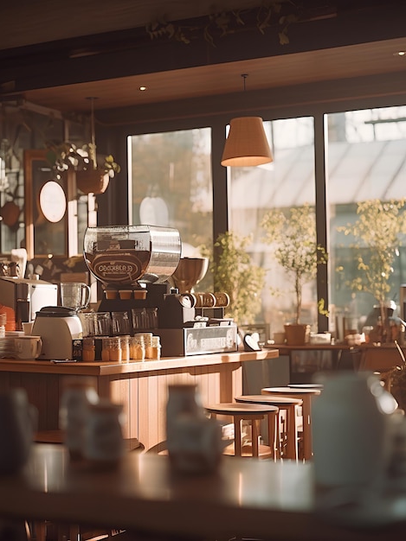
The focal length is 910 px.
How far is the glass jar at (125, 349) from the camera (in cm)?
454.7
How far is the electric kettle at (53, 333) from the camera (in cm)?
463.3
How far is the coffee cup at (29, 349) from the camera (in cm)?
460.2
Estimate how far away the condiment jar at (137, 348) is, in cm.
462.1
